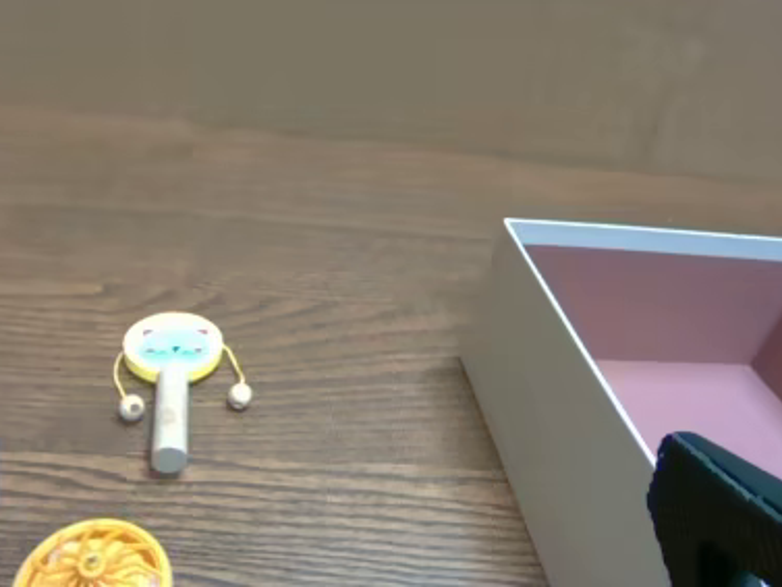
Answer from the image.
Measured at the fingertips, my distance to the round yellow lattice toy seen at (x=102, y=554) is 17.2cm.
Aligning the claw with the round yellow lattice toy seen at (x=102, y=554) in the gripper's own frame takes 7.6cm to the left and 13.1cm down.
